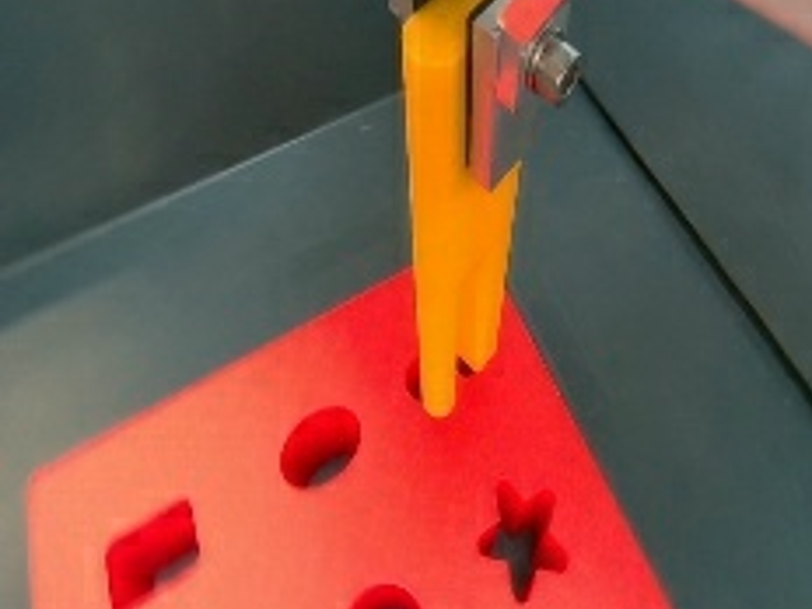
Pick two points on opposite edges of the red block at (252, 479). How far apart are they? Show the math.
Physical span ~ 25.2 cm
Edges: (36, 479), (603, 479)
Span in the image = 603 - 36 = 567 px
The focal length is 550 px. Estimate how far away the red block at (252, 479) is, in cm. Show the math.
Distance from the camera = focal length * physical span / span in the image = 550 * 25.2 / 567 = 24.4 cm
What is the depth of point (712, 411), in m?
0.311
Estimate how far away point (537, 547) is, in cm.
24.9
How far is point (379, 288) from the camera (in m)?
0.287
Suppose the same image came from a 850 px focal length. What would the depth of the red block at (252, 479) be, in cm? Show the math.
Distance from the camera = focal length * physical span / span in the image = 850 * 25.2 / 567 = 37.8 cm
